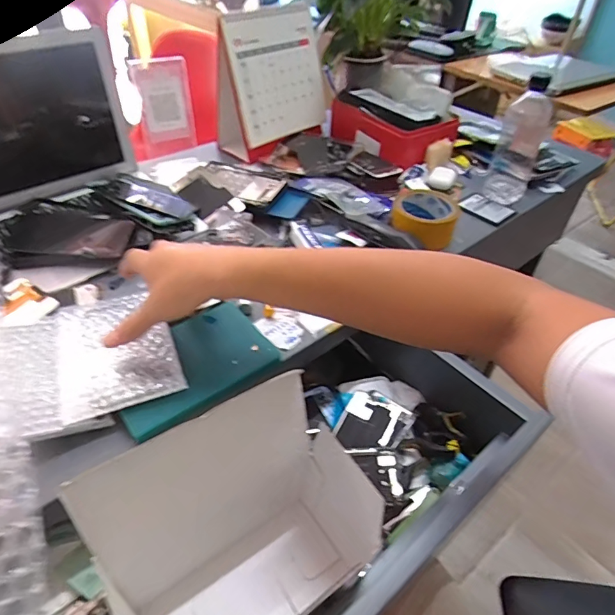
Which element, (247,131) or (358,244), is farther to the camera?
(247,131)

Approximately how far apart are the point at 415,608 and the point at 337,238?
47.4 centimetres

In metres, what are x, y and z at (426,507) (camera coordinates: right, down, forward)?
(0.139, 0.235, 0.515)

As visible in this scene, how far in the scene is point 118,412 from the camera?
1.357 feet

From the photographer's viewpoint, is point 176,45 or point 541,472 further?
point 176,45

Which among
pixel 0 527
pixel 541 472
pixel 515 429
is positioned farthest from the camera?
pixel 541 472

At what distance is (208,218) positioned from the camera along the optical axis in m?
0.668

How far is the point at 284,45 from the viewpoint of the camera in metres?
0.810

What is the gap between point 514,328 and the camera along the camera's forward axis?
1.114ft

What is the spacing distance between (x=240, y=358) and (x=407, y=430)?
0.257m

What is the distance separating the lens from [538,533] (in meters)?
1.039

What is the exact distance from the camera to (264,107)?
2.670 ft

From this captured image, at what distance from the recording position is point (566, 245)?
77.41 inches

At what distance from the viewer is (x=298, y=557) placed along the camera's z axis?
0.461 metres

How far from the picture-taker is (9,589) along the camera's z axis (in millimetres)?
196

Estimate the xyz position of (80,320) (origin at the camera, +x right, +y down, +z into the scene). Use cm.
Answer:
(-25.3, 1.5, 49.2)

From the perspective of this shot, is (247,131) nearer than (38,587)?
No

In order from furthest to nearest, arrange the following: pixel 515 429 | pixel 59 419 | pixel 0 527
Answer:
pixel 515 429 > pixel 59 419 > pixel 0 527

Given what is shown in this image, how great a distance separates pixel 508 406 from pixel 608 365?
25.9cm

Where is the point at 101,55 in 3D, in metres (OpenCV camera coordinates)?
(-0.294, -0.359, 0.636)

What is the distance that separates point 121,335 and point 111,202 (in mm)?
300

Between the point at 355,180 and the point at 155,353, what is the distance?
0.498 meters

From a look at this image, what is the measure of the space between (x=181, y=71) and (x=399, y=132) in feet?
1.240
